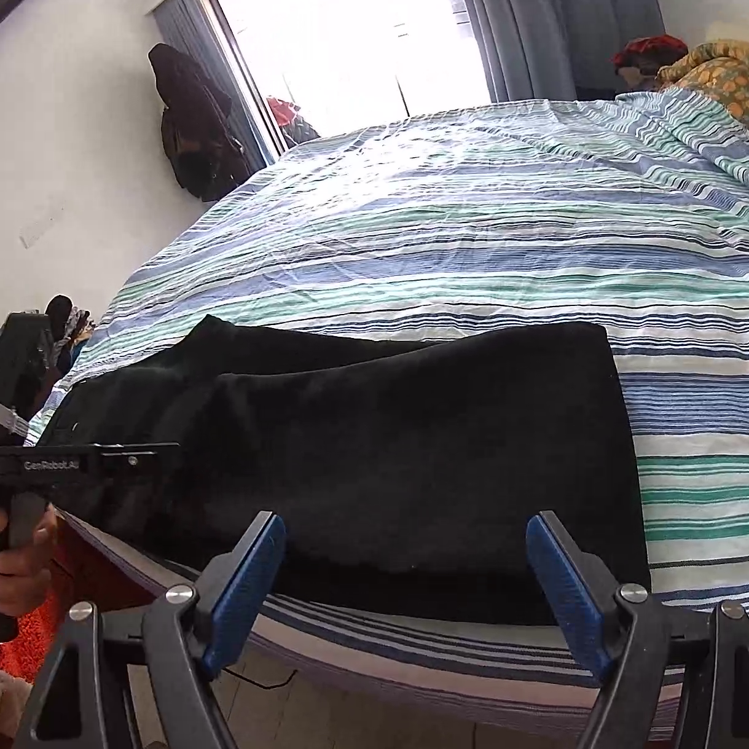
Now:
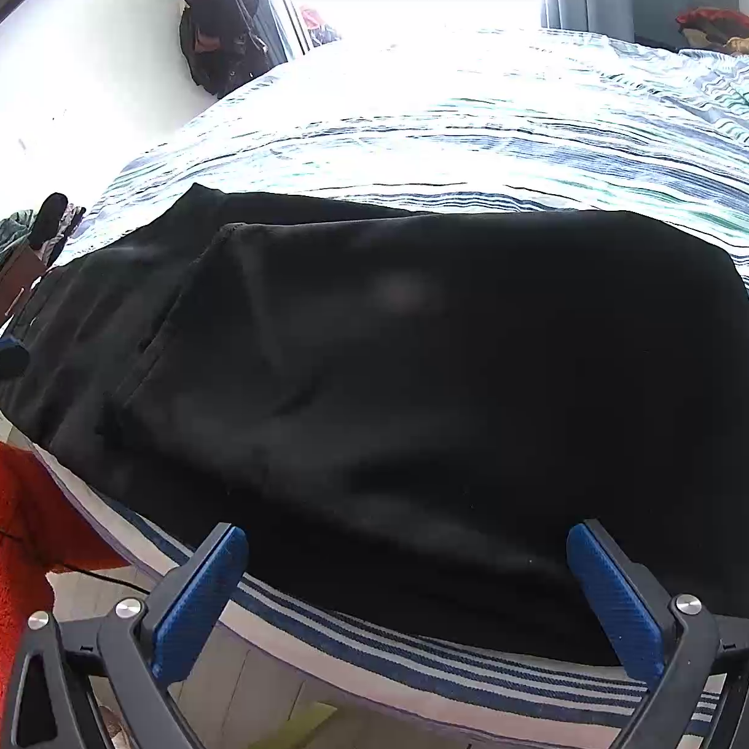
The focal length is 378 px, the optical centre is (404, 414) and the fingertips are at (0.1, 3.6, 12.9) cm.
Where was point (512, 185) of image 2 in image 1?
[453, 302]
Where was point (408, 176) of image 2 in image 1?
[376, 302]
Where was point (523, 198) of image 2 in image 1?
[461, 312]
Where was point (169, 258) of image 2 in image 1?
[198, 380]
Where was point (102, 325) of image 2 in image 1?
[149, 432]
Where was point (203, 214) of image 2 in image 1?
[218, 342]
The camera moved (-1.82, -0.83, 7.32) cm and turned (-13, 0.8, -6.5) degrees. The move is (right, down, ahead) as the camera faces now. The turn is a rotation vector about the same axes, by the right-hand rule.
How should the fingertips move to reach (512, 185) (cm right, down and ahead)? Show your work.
Same point in image 1: (453, 302)
Lens distortion: too large to triangulate
Depth by eye ≈ 20.8 cm
Right of the camera ≈ 7.1 cm
Down from the camera ≈ -15.1 cm
From the fingertips = (right, down, depth) - fingertips = (7.1, -15.1, 20.8) - (0.1, 3.6, 12.9) = (7.0, -18.7, 7.9) cm
Between the fingers? no
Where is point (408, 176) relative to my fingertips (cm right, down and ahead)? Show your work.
Same point in image 1: (376, 302)
Lens distortion: too large to triangulate
Depth by eye ≈ 23.4 cm
Right of the camera ≈ 0.3 cm
Down from the camera ≈ -17.3 cm
From the fingertips = (right, down, depth) - fingertips = (0.3, -17.3, 23.4) - (0.1, 3.6, 12.9) = (0.2, -20.9, 10.5) cm
Between the fingers? no
